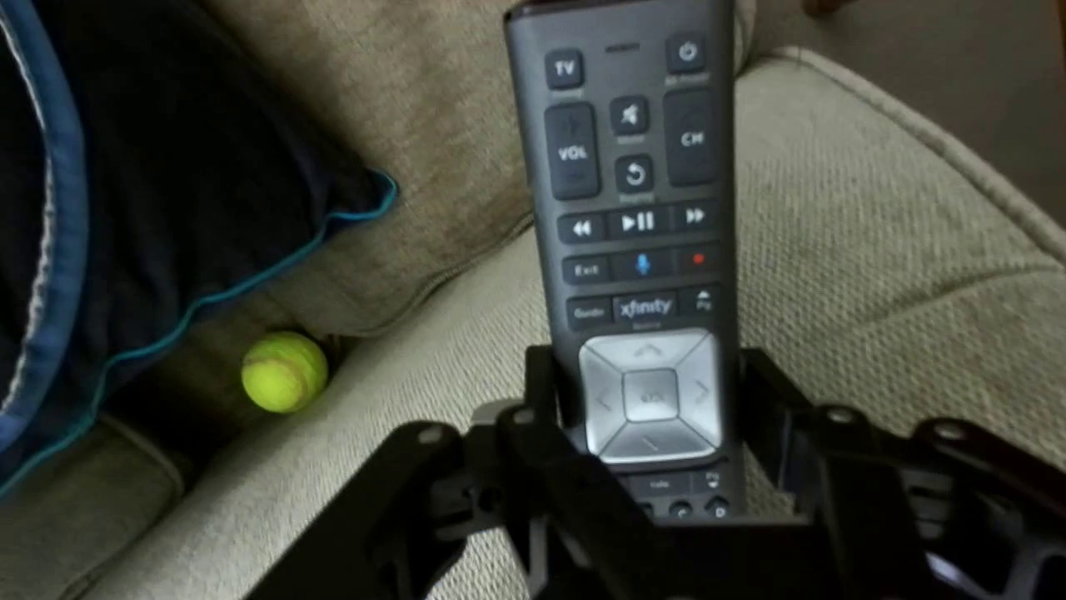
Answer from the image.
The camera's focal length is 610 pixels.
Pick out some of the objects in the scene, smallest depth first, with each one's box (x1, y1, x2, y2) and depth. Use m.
- beige couch: [0, 0, 1066, 600], 0.213 m
- dark blue pillow: [0, 0, 396, 495], 0.313 m
- yellow tennis ball: [242, 332, 329, 413], 0.464 m

